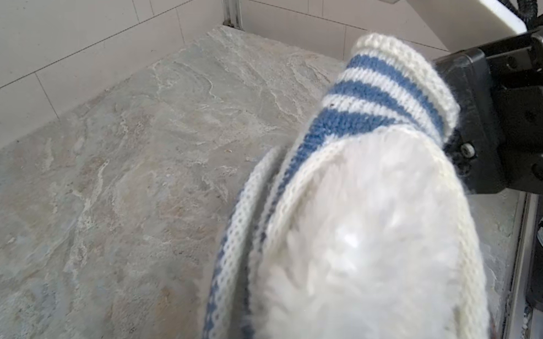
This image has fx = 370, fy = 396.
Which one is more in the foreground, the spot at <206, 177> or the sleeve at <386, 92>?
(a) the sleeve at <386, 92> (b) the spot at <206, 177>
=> (a) the sleeve at <386, 92>
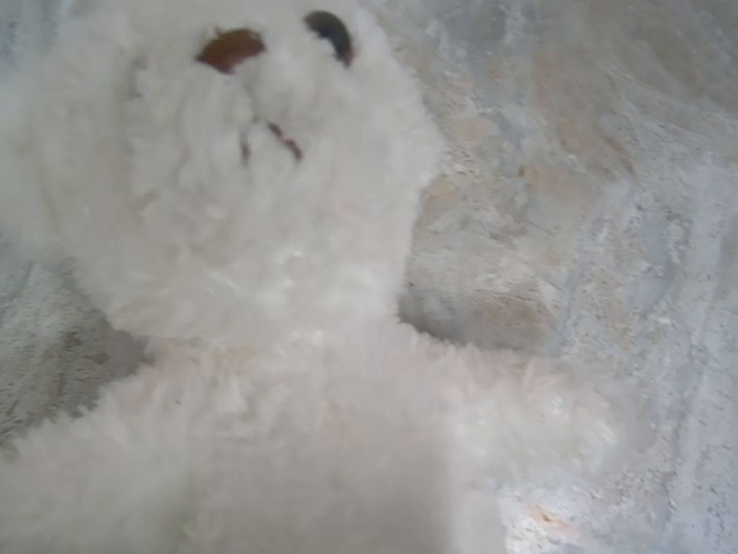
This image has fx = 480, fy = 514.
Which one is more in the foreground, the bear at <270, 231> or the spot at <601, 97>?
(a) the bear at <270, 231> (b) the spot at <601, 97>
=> (a) the bear at <270, 231>
